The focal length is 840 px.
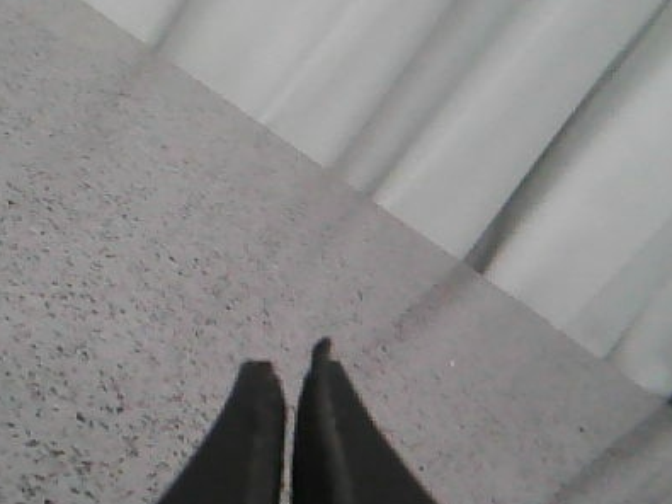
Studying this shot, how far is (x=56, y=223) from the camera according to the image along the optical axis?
31.4cm

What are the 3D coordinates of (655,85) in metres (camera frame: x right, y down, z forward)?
(0.235, -0.122, 0.624)

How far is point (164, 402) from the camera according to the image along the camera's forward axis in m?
0.272

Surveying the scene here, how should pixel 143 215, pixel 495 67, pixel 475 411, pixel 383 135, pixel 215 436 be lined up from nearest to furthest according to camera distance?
1. pixel 215 436
2. pixel 143 215
3. pixel 475 411
4. pixel 495 67
5. pixel 383 135

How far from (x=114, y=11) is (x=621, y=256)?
42.2 centimetres

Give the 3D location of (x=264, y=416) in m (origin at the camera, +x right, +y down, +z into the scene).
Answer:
(-0.008, 0.018, 0.095)

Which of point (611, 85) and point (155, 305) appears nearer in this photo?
point (155, 305)

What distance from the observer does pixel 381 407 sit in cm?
37.4

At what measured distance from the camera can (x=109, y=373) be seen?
266 mm

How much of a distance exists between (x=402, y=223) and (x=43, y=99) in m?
0.317

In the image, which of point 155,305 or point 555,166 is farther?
point 555,166

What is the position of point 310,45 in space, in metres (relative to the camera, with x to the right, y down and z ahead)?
(-0.018, -0.148, 0.591)

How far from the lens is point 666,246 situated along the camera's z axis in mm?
672

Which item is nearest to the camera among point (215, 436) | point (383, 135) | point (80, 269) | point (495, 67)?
point (215, 436)

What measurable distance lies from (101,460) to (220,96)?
39.6cm

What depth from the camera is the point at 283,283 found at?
0.409 meters

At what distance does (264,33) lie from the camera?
23.34 inches

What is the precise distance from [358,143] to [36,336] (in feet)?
1.345

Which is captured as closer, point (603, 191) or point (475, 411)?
point (475, 411)

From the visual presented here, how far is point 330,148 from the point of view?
622mm

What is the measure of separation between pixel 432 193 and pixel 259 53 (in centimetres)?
17.0

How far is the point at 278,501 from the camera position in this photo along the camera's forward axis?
8.3 cm

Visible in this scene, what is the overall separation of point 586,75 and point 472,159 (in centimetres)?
10.4
